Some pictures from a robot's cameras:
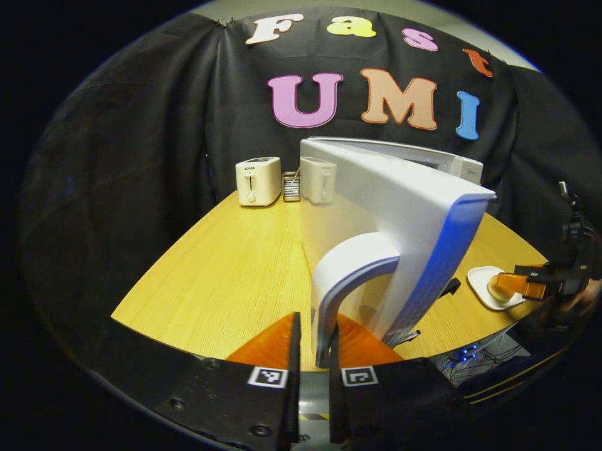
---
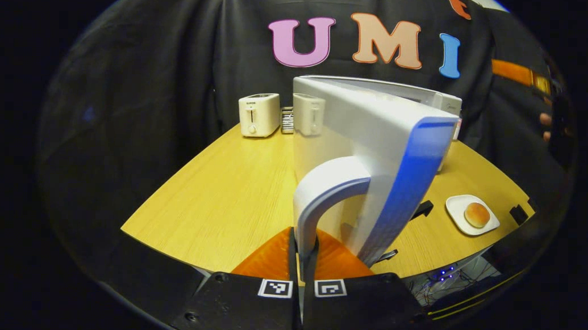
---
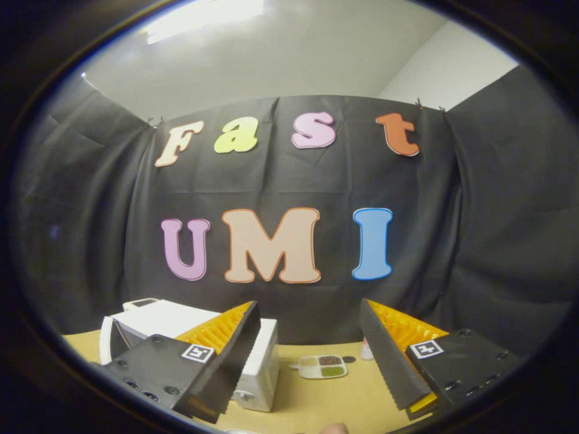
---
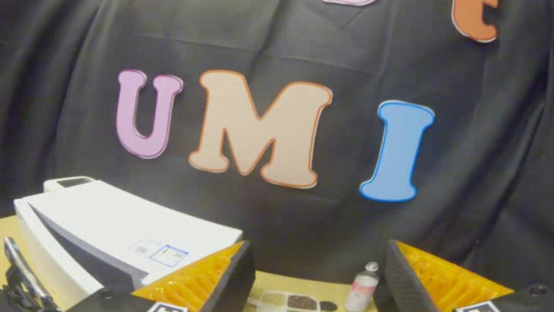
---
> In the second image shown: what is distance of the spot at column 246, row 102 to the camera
54.9 cm
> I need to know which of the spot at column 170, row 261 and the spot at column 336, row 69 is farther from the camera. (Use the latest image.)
the spot at column 336, row 69
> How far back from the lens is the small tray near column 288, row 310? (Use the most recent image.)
57.1 cm
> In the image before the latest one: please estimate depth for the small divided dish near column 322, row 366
44.3 cm
